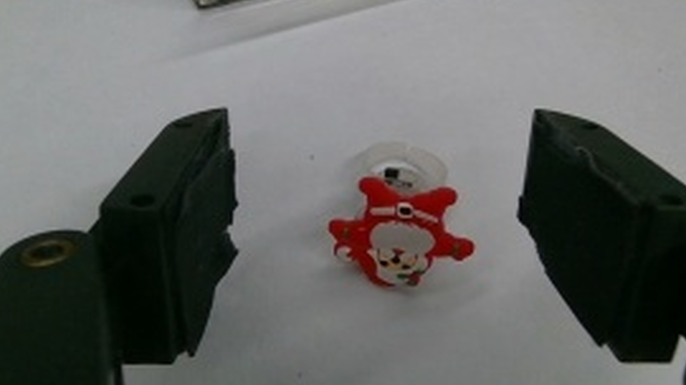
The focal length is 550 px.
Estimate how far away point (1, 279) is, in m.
0.060
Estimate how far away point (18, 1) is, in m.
0.142
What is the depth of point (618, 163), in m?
0.077
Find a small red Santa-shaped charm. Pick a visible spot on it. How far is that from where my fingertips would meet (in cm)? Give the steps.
Where the fingertips would meet: pixel (393, 157), depth ≈ 11.2 cm
Small red Santa-shaped charm: pixel (391, 241), depth ≈ 10.7 cm
Forward = object depth − fingertip depth = 10.7 − 11.2 = -0.5 cm
Right of the fingertips ≈ -0.1 cm
Down from the fingertips ≈ 1.6 cm
Total distance = √(forward² + right² + down²) = √((-0.5)² + (-0.1)² + 1.6²) = 1.7 cm
